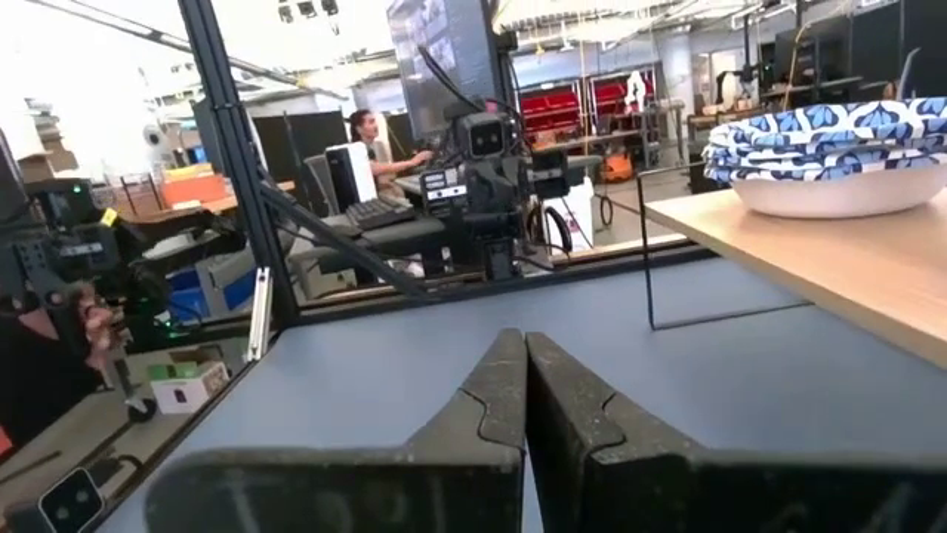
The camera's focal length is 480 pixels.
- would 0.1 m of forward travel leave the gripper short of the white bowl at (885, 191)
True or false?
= True.
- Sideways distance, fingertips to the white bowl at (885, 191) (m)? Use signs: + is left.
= -0.273
